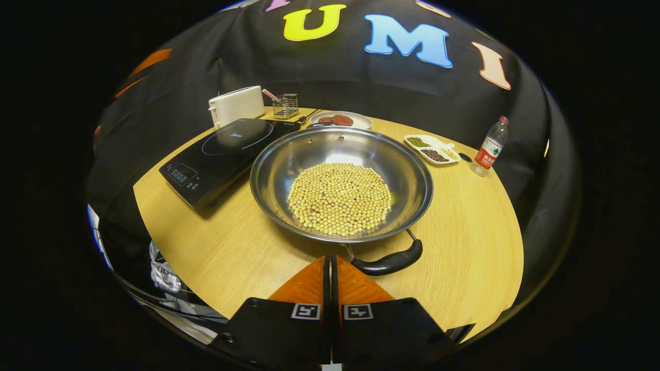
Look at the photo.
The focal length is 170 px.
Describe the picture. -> A fisheye view shows a gripper facing a wooden table with a metal pan of round yellowish beans or beads, a black cooktop, a plastic bottle and small dishes, with colorful letters on a dark backdrop.
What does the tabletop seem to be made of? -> The tabletop seems to be made of light wood.
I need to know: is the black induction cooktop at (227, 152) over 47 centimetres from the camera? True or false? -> False
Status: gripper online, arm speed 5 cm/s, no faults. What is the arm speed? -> The arm speed is 5 cm/s.
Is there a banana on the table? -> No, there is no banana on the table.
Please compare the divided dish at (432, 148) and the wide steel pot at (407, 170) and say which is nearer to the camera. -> The wide steel pot
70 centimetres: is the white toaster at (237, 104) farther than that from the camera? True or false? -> False
